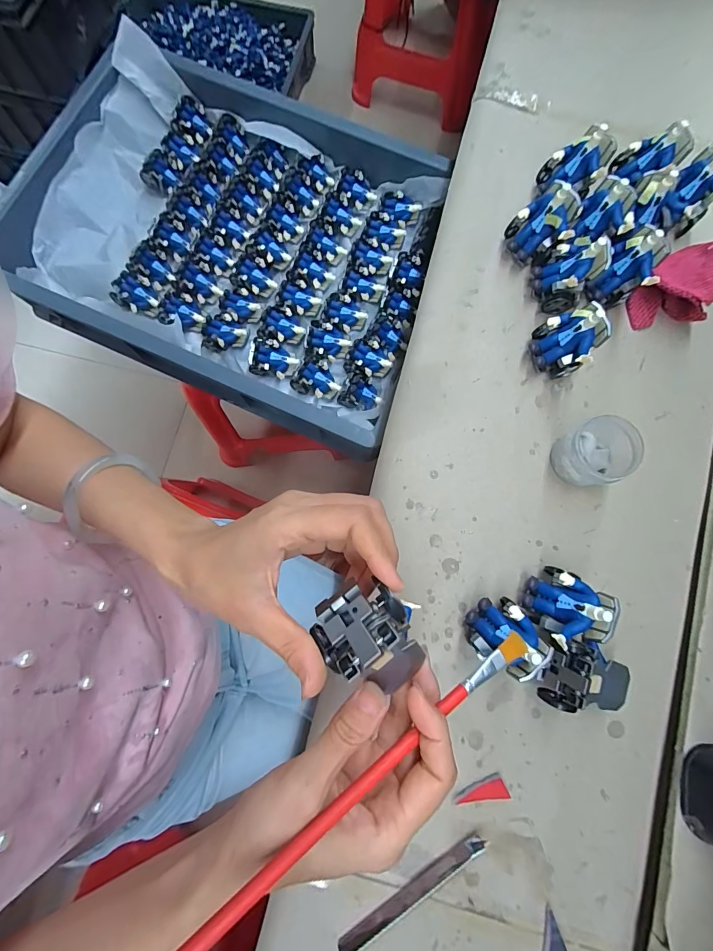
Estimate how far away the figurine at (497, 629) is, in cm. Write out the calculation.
Edge pixels: (479, 600), (539, 678)
True size ~ 7.3 cm
Apparent size = sqrt((539 - 479)**2 + (678 - 600)**2) = 98 px
Focal length ~ 400 px
Depth = focal length * true size / apparent size = 400 * 7.3 / 98 = 29.8 cm
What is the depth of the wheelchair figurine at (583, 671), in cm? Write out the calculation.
Edge pixels: (539, 678), (630, 678)
True size ~ 6.8 cm
Apparent size = 630 - 539 = 91 px
Depth = focal length * true size / apparent size = 400 * 6.8 / 91 = 29.9 cm
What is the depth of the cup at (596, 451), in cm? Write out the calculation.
Edge pixels: (551, 450), (644, 450)
True size ~ 7.8 cm
Apparent size = 644 - 551 = 93 px
Depth = focal length * true size / apparent size = 400 * 7.8 / 93 = 33.5 cm
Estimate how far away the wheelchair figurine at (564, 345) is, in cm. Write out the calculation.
Edge pixels: (528, 357), (611, 326)
True size ~ 7.6 cm
Apparent size = sqrt((611 - 528)**2 + (357 - 326)**2) = 89 px
Depth = focal length * true size / apparent size = 400 * 7.6 / 89 = 34.2 cm
